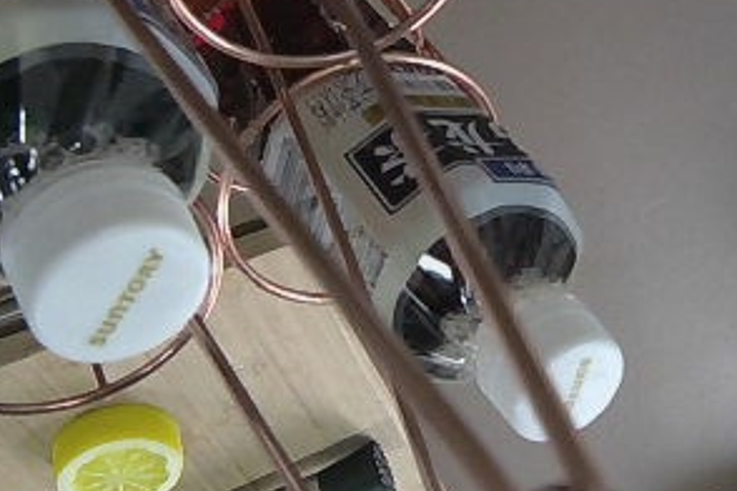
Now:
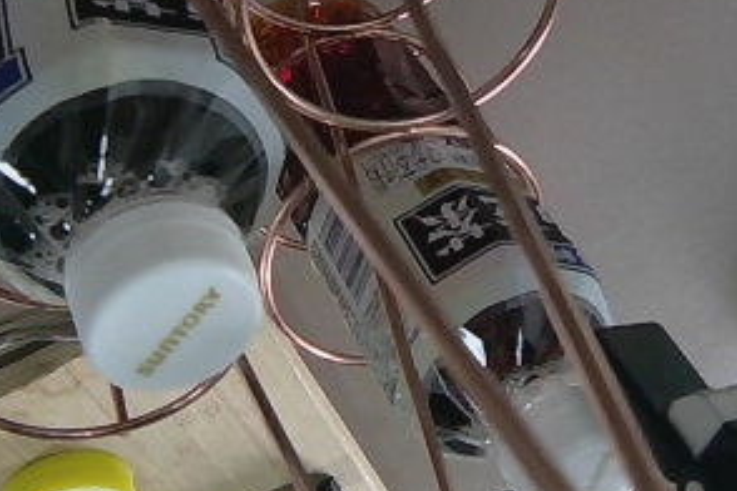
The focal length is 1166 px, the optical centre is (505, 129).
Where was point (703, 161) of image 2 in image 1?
out of view
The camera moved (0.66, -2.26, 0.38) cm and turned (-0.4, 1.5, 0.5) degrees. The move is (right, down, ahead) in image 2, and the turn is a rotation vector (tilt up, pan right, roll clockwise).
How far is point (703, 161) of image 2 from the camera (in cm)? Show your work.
In image 1: out of view, so can't triangulate
Estimated depth ~ 58.4 cm
